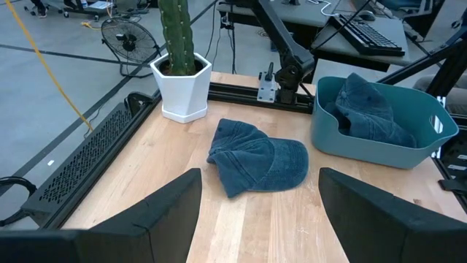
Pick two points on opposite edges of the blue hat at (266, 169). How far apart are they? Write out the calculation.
Physical size ≈ 20.2 cm
Endpoints: (209, 151), (301, 181)
Size in the image = √((301 - 209)² + (181 - 151)²) = 97 px
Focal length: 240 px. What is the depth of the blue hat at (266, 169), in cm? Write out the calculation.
Distance from the camera = focal length · physical size / size in the image = 240 · 20.2 / 97 = 50.0 cm
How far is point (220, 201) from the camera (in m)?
0.449
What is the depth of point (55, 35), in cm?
337.5
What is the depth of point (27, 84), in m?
2.377
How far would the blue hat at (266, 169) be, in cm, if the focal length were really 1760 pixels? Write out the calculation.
Distance from the camera = focal length · physical size / size in the image = 1760 · 20.2 / 97 = 366.5 cm
